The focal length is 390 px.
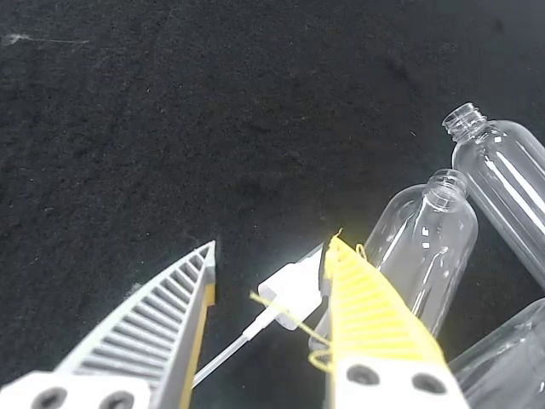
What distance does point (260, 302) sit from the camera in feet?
0.584

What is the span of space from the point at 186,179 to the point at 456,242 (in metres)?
0.134

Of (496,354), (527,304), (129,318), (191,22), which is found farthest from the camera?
(191,22)

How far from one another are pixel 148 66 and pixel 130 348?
0.200 metres

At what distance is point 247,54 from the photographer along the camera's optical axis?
25.0cm

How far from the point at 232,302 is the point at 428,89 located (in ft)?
0.634

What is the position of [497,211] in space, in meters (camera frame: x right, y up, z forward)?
(0.123, -0.006, 0.203)

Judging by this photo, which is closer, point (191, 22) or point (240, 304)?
point (240, 304)

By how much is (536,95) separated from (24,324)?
340 millimetres

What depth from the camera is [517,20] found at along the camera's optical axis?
12.42 inches

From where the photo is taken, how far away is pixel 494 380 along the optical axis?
152mm

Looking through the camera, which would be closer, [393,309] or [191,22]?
[393,309]

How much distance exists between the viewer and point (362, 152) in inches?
8.89

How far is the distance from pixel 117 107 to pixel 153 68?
3.7 centimetres

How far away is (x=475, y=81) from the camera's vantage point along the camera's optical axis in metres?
0.271

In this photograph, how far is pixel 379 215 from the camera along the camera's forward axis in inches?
8.22

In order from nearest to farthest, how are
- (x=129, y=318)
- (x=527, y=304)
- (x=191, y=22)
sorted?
(x=129, y=318) → (x=527, y=304) → (x=191, y=22)

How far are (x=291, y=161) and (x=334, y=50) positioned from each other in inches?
3.81

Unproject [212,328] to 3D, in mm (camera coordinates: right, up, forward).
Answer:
(-22, -56, 169)

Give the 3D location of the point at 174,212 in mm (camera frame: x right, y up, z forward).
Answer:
(-43, -7, 192)

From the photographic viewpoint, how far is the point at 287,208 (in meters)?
0.203

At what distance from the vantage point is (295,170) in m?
0.215

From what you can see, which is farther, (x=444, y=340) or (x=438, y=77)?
(x=438, y=77)
